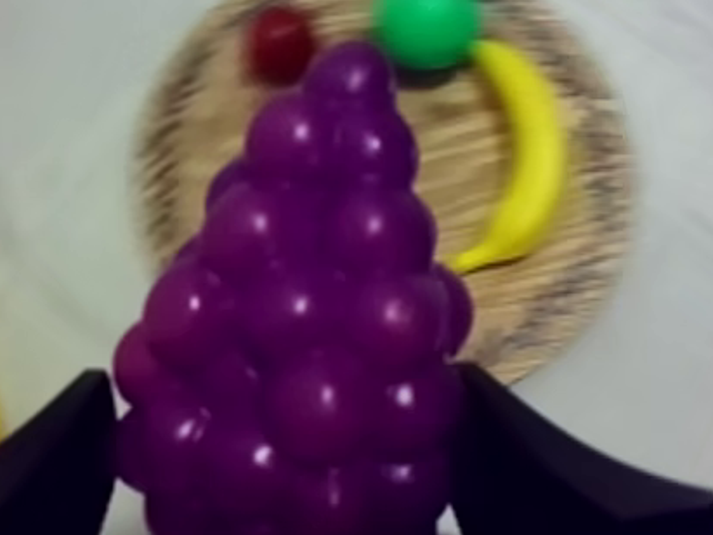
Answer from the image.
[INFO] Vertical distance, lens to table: 40.3 cm.
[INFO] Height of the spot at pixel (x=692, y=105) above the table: 0.0 cm.
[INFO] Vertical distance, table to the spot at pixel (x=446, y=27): 5.2 cm.
